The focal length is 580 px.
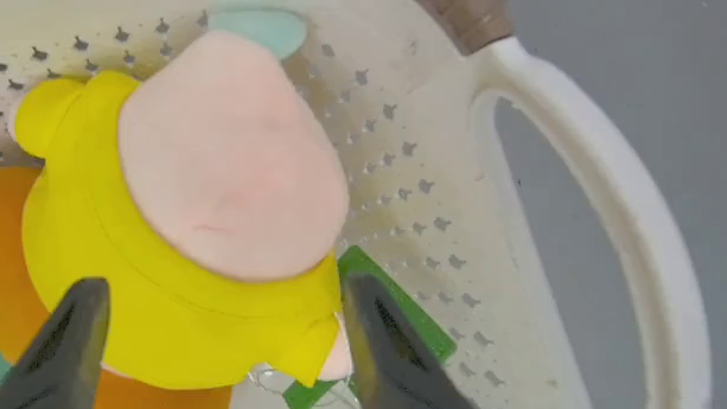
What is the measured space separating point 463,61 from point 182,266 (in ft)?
0.289

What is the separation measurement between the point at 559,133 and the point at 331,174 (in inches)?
2.49

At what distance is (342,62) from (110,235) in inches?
3.28

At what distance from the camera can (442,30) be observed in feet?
0.486

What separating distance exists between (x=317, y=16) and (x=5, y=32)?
0.088 metres

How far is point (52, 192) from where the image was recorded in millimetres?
161

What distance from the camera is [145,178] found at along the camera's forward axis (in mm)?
151

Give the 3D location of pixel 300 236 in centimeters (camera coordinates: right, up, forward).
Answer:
(-1.8, -0.9, 16.4)

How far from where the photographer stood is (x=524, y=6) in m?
0.328

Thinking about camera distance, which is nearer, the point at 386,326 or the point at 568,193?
the point at 386,326

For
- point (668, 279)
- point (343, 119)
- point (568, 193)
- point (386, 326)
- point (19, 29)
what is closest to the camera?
point (386, 326)

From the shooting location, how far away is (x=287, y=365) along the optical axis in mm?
176

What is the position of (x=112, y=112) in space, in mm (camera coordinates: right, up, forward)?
(-73, 27, 161)

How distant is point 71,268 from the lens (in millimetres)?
155

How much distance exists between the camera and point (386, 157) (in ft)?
0.611

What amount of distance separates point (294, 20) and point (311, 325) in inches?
3.47

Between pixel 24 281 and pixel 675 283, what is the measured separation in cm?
17.5

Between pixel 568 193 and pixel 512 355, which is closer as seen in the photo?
pixel 512 355

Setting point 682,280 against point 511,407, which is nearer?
point 682,280

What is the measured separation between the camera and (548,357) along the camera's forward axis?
154 millimetres

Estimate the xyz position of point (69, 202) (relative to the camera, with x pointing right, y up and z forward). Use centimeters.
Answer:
(-8.4, 0.1, 15.5)

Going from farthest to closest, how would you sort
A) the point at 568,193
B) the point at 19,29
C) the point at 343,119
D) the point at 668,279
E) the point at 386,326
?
the point at 568,193, the point at 343,119, the point at 19,29, the point at 668,279, the point at 386,326

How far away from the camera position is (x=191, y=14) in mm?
164
